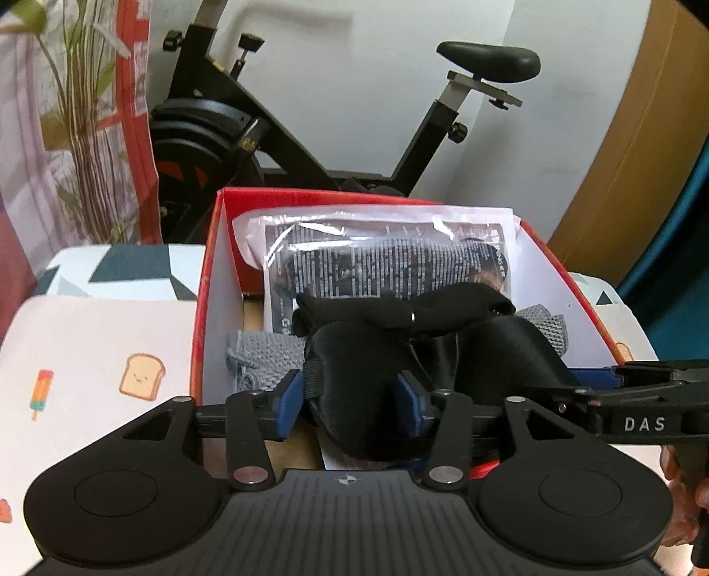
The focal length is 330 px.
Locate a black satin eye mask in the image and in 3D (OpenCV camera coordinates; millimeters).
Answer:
(354, 354), at (3, 27, 156)

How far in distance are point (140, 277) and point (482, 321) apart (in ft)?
1.124

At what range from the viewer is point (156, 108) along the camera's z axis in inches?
21.55

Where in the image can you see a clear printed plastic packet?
(385, 262)

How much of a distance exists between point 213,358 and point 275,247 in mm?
113

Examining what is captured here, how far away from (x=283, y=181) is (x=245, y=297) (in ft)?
1.747

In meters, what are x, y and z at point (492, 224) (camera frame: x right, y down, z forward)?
(0.134, -0.069, 0.285)

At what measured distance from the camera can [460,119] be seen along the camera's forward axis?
93.4 cm

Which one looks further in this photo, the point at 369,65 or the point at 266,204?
the point at 369,65

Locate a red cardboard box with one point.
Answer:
(208, 283)

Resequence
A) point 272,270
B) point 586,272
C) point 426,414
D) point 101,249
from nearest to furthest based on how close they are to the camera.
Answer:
point 426,414
point 272,270
point 101,249
point 586,272

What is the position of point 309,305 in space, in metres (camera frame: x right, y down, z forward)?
(-0.026, 0.005, 0.214)

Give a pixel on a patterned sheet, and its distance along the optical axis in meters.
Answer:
(111, 354), 0.245 meters

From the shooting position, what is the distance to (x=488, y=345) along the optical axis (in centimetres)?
19.2

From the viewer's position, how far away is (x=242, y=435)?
0.073 metres

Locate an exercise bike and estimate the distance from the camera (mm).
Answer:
[278,142], 680 mm

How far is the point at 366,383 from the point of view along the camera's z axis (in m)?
0.147

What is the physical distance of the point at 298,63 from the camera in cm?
75.1

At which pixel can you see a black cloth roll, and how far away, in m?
(399, 307), 0.226 m

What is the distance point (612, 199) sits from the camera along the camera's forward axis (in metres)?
0.481

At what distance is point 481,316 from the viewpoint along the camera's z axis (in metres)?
0.225

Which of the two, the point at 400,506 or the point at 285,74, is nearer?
the point at 400,506

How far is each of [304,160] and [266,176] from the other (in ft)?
0.344
